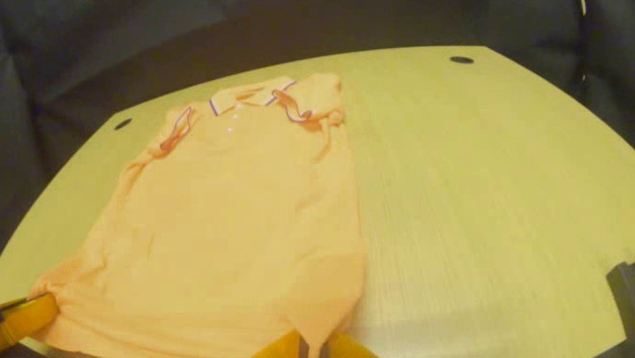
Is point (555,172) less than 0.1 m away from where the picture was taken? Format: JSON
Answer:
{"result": false}
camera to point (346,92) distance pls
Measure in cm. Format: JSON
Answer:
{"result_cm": 49.1}
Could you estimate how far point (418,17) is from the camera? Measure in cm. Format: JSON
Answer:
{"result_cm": 59.7}
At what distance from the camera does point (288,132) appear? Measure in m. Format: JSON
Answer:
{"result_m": 0.406}
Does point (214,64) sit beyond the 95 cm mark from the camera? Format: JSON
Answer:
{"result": false}
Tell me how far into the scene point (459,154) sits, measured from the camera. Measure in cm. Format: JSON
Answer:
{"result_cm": 30.9}
